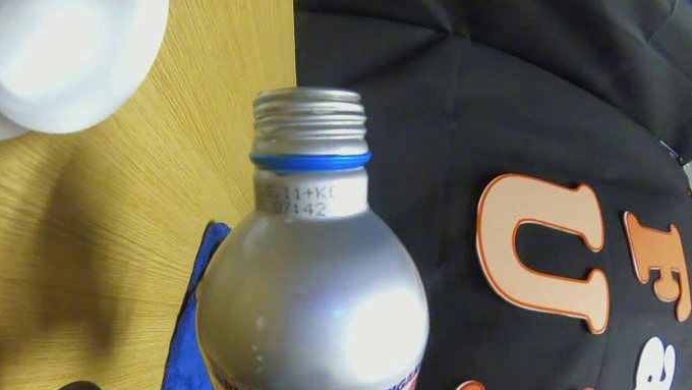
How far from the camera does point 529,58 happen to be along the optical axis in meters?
0.577

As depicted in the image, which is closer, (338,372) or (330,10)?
(338,372)

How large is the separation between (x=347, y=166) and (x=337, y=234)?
0.70 inches

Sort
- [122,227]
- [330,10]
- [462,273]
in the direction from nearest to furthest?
[122,227] → [462,273] → [330,10]

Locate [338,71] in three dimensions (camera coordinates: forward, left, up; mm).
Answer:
(544, 8, 250)

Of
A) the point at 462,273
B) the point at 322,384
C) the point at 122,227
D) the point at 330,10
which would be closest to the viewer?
the point at 322,384

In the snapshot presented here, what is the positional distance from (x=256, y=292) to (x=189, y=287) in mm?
258

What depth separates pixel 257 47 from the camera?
395 mm

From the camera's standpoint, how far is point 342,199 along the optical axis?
7.5cm

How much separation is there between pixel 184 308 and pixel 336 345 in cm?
26.8

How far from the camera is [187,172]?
0.268m

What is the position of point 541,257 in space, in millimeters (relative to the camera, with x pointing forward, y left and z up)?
(449, -319, -98)

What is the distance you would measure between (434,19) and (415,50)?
93 mm

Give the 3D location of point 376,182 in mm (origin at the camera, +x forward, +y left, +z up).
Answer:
(514, -48, 23)

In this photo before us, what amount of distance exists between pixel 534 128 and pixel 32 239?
70.9 cm

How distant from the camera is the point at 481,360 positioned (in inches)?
14.67

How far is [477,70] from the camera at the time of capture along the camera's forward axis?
1.846 feet

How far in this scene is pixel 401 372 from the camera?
68 mm

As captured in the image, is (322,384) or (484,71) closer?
(322,384)

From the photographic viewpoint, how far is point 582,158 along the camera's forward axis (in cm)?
53.9

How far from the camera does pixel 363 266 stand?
69 mm

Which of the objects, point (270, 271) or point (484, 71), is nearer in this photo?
point (270, 271)

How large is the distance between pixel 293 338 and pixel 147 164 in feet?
0.682
